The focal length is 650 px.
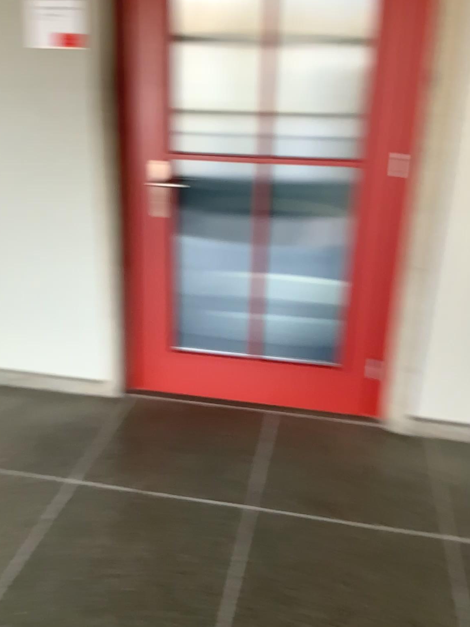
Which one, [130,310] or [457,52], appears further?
[130,310]

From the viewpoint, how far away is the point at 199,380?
9.85 ft

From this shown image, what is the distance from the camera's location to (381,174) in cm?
256

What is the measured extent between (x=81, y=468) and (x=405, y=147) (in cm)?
174

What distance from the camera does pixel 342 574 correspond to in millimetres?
2027

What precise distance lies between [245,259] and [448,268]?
1.54m

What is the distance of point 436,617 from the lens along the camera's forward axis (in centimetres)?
189

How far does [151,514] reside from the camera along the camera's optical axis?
225 centimetres

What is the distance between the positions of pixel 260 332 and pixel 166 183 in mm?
1208

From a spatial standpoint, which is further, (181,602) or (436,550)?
(436,550)

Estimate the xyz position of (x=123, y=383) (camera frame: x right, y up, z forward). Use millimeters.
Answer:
(-522, -330, 3057)

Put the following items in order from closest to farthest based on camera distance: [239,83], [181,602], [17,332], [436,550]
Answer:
[181,602] < [436,550] < [239,83] < [17,332]

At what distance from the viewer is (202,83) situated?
257 cm

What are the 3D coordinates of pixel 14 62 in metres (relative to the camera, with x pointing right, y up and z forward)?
(-0.89, 1.02, 2.61)

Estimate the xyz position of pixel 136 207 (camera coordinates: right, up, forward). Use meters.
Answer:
(-0.42, 0.45, 2.78)

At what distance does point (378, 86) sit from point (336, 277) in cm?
145

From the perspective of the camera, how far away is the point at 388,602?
1934 mm

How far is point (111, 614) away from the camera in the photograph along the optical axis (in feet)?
6.00

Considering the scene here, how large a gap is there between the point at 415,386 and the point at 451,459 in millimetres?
323

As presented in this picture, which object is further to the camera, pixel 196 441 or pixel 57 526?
pixel 196 441

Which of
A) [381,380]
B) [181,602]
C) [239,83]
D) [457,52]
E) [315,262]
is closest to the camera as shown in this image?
[181,602]

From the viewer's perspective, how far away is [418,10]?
2.34m

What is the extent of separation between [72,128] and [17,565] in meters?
1.68
